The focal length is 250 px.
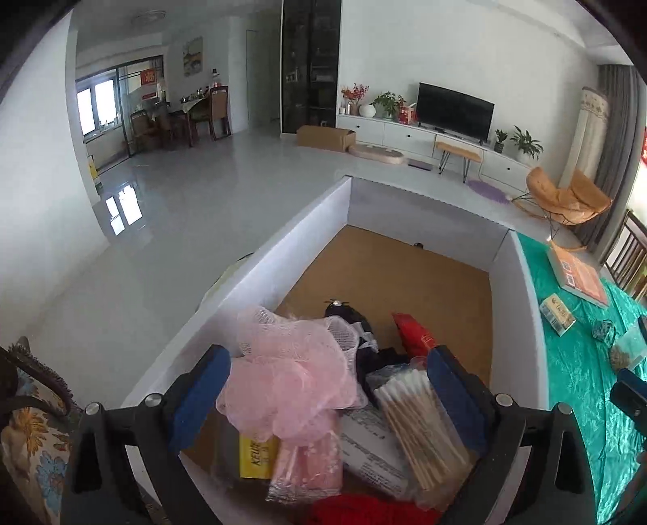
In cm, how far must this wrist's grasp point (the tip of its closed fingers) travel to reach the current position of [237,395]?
7.5

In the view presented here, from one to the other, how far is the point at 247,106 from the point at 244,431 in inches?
181.75

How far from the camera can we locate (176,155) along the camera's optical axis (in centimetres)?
286.8

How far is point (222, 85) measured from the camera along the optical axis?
113.34 inches

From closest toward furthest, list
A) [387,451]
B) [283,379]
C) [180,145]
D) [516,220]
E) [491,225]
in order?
[283,379] < [387,451] < [491,225] < [516,220] < [180,145]

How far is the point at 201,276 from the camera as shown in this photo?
4.068 feet

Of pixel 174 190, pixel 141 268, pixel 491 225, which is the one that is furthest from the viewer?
pixel 174 190

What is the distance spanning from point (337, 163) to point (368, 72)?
134.9cm

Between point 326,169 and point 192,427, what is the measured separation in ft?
7.901

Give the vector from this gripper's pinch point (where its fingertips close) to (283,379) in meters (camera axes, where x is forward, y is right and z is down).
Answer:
(0.023, -0.028, 0.031)

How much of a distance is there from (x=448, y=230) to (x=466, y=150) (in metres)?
2.525

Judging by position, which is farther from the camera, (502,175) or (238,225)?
(502,175)

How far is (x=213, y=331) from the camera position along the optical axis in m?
0.203

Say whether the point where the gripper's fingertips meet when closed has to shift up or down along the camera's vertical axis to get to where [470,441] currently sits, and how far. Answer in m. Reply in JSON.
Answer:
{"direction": "down", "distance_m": 0.018}

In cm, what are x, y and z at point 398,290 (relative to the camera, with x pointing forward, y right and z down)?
(33.5, 9.9, 1.6)

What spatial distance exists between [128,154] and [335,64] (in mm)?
3881

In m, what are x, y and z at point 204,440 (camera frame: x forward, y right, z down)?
(0.182, -0.117, 0.154)

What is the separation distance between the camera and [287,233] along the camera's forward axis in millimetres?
291

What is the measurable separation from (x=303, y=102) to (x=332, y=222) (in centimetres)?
318.2

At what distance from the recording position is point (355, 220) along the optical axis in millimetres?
456

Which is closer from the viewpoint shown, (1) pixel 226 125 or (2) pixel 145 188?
(2) pixel 145 188

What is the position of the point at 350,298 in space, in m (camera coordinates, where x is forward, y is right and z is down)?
(0.322, 0.031, 0.025)

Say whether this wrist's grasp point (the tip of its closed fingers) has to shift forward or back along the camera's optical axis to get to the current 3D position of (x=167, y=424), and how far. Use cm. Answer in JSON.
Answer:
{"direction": "back", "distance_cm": 7.6}

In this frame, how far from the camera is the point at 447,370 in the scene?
85mm

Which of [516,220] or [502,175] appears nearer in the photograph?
[516,220]

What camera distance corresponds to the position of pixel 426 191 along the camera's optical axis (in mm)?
1918

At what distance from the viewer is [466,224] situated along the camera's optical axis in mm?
358
